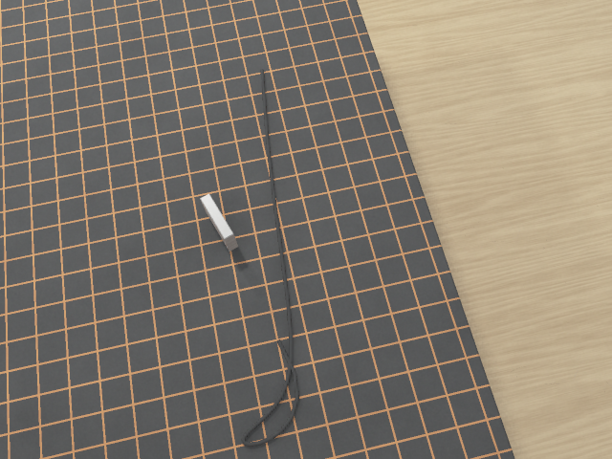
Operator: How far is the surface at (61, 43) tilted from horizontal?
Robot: 0 degrees.
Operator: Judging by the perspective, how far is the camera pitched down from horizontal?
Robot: 68 degrees.
